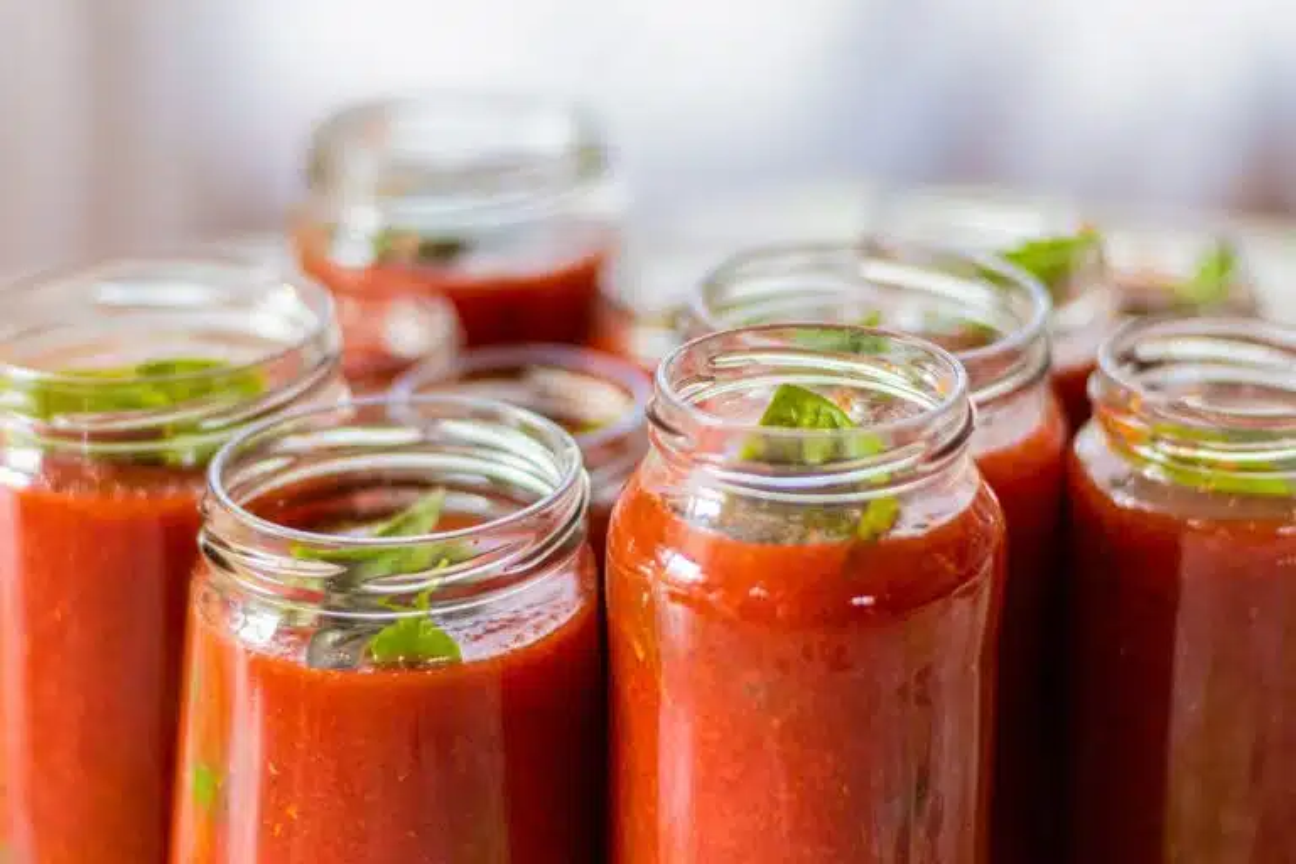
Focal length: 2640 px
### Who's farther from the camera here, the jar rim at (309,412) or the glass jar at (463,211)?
the glass jar

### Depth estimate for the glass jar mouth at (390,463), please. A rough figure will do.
489 millimeters

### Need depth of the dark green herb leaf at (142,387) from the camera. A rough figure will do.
488 millimeters

